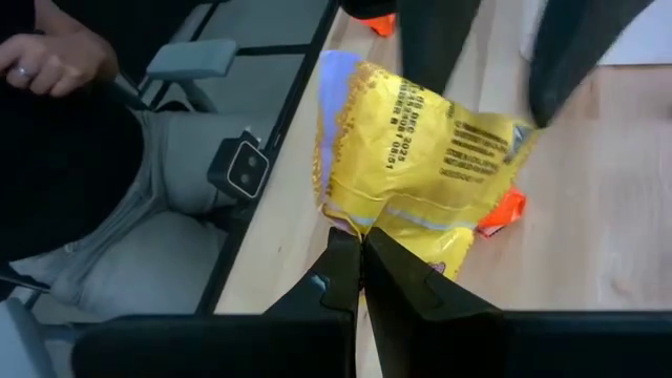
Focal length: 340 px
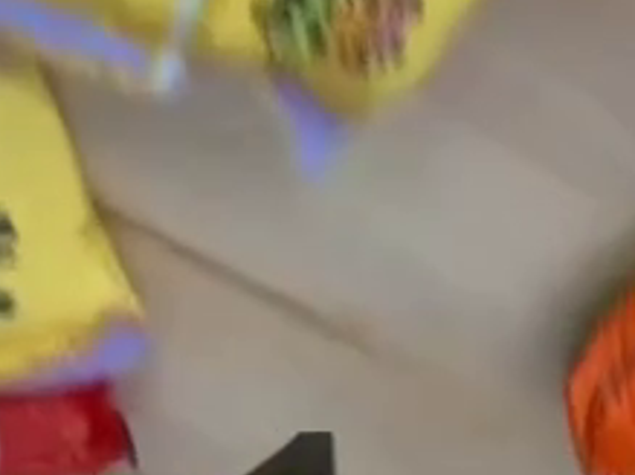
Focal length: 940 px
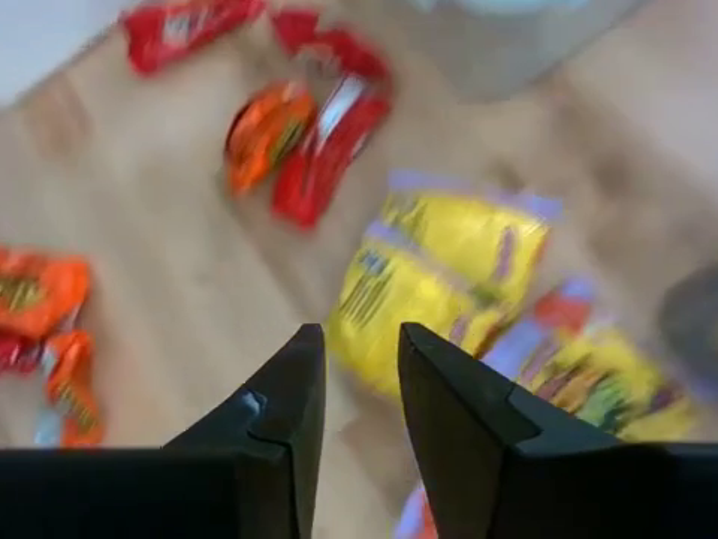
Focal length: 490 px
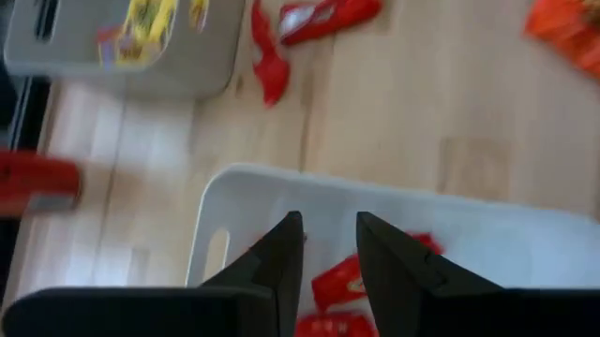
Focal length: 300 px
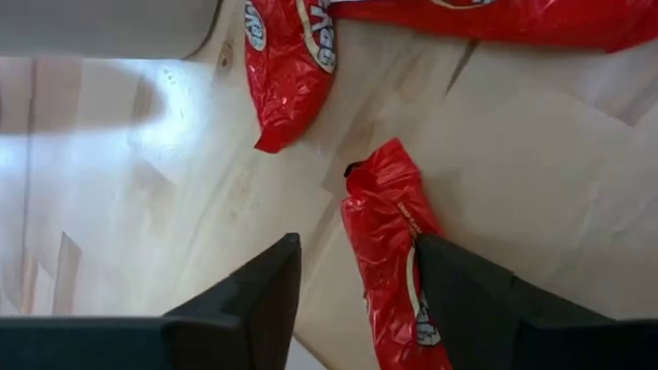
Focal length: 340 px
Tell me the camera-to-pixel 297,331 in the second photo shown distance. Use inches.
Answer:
It's 7.6 inches away.
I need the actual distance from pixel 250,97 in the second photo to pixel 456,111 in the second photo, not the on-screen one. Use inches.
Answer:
Estimated: 1.4 inches.
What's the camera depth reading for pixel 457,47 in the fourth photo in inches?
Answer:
I'd estimate 8.5 inches.
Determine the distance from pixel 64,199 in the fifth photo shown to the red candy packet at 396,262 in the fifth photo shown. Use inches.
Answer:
Just about 8.7 inches.
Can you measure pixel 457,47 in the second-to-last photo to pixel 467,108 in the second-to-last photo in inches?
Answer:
About 1.8 inches apart.
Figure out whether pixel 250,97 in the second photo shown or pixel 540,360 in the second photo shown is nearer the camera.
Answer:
Pixel 250,97 in the second photo shown is nearer.
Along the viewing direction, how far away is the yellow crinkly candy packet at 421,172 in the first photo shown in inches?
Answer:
Its depth is about 3.9 inches.
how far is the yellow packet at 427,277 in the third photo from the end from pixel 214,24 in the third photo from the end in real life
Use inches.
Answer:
Somewhere around 7.7 inches.
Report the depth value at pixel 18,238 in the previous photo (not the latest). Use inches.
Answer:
About 14.0 inches.
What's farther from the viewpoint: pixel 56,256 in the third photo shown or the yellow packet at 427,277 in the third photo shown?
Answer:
Looks like pixel 56,256 in the third photo shown.
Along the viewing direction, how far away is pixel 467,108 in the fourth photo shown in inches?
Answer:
The camera is 8.2 inches from pixel 467,108 in the fourth photo shown.
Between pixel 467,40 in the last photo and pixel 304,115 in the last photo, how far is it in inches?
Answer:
Close to 2.0 inches.
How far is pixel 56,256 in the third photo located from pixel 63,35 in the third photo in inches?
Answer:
It comes to 5.4 inches.
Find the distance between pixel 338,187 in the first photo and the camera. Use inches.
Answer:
3.9 inches from the camera.
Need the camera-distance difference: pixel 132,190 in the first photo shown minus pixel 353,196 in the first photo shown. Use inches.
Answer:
Something like 20.6 inches.
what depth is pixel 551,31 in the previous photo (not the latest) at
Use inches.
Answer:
Roughly 7.4 inches.
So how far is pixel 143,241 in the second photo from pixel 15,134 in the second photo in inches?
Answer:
Best guess: 1.2 inches.
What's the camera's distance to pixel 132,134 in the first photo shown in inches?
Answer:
The camera is 25.3 inches from pixel 132,134 in the first photo shown.
